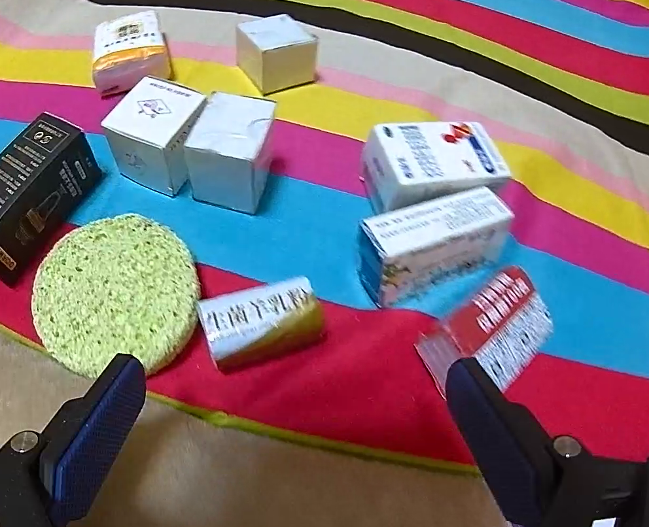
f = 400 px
Tell me how far into the scene the surface at (x=394, y=505) sits, measured from the camera.
Answer: 0.145 m.
Give the 3D distance separating the surface at (x=419, y=268) and the surface at (x=118, y=388).
Answer: 0.129 m.
Say how far the surface at (x=125, y=360) is from the surface at (x=394, y=505).
Answer: 0.121 m.
Tell me: the surface at (x=125, y=360) or the surface at (x=97, y=292), which is nearer the camera?
Answer: The surface at (x=125, y=360).
Find the real distance, not the image one, between the surface at (x=97, y=292) and the surface at (x=404, y=516).
Answer: 0.161 m.
